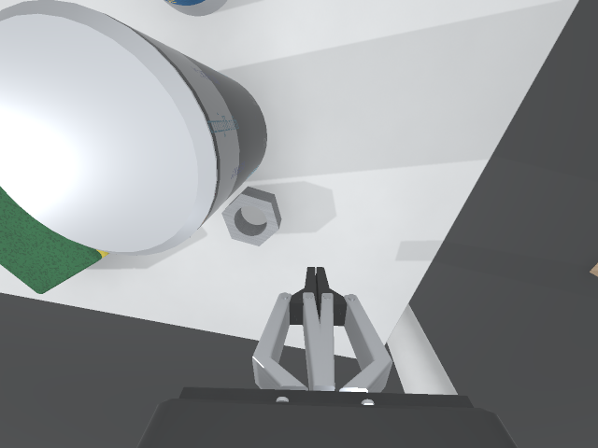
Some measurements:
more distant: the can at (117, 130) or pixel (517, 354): pixel (517, 354)
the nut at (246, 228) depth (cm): 18.8
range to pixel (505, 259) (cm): 107.0
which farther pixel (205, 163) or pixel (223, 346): pixel (223, 346)
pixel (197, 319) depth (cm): 24.8
